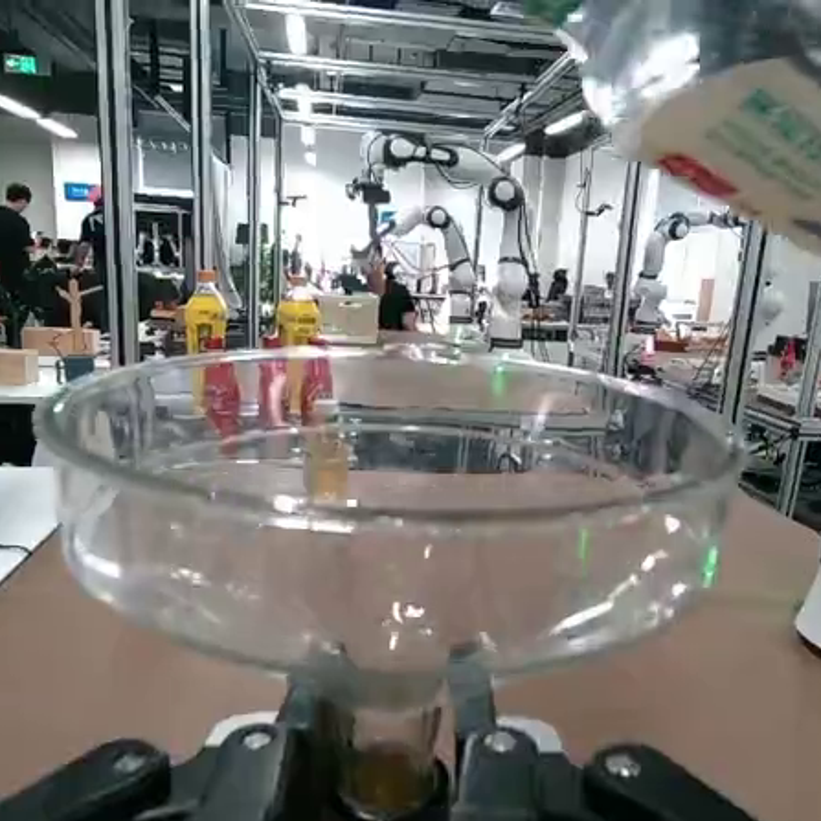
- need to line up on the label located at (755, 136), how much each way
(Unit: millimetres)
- right: 89 mm, up: 127 mm
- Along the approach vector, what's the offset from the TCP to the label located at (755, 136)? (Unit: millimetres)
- around 43 mm
